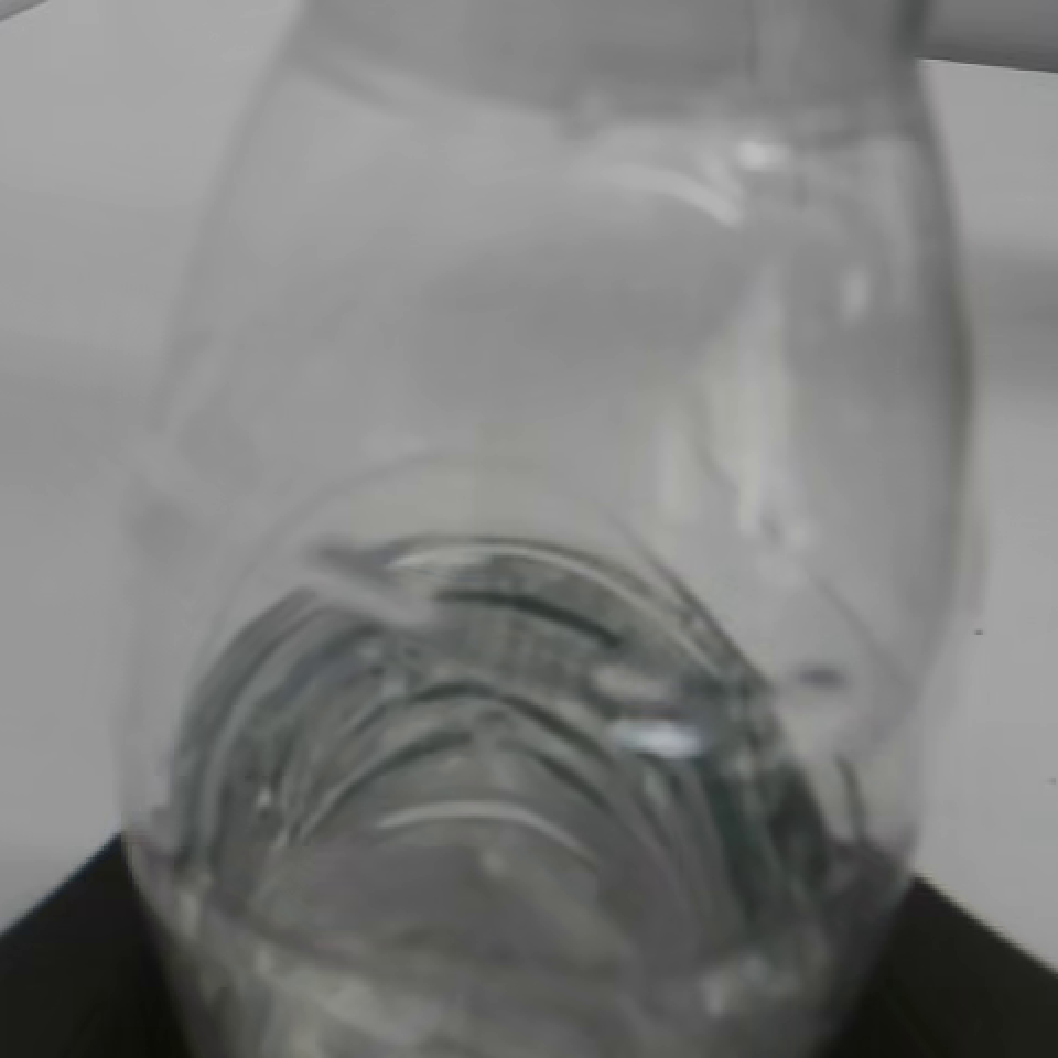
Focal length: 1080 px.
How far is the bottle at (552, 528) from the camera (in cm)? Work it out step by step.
Physical span: about 20.5 cm
Edges: (137, 528), (959, 528)
Span in pixels = 959 - 137 = 822 px
Depth = focal length * physical span / span in pixels = 1080 * 20.5 / 822 = 26.9 cm
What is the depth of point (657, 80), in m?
0.477
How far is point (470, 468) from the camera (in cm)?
27.7
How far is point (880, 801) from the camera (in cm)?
21.1
